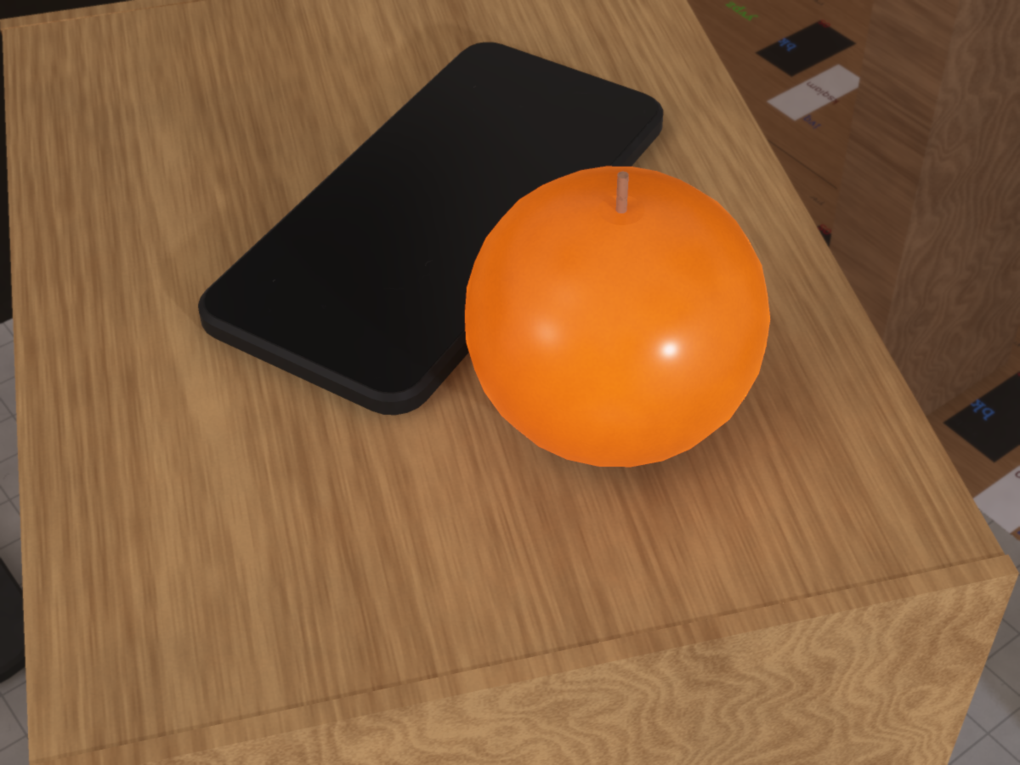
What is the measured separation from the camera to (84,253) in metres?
0.451

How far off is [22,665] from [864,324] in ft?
1.536

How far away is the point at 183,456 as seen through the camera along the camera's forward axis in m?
0.398

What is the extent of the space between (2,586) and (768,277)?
46.5 cm

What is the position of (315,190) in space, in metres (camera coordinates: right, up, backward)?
(-0.057, 0.056, -0.456)

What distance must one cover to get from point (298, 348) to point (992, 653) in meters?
0.448

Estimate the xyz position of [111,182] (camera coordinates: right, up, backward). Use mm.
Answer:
(-120, 60, -473)

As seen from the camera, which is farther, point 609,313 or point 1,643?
point 1,643

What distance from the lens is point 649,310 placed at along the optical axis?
346 mm

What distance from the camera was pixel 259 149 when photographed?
482mm

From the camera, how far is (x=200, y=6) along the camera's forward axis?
1.760ft

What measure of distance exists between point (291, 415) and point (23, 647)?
1.259 ft

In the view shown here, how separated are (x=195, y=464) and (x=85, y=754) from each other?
3.28 inches

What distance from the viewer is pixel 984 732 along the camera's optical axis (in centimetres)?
70.4

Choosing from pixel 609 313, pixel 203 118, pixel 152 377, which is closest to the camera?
pixel 609 313

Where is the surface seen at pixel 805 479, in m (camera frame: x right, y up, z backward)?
(0.073, -0.024, -0.389)

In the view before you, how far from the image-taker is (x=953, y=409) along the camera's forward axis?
6.715 ft

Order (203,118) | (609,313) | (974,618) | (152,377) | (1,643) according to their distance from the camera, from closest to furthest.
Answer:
(609,313)
(974,618)
(152,377)
(203,118)
(1,643)

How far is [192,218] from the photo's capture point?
18.14 inches

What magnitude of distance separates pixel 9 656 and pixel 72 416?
14.21 inches

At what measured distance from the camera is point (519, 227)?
0.363 meters

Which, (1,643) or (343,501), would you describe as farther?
(1,643)

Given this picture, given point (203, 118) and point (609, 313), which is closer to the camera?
point (609, 313)
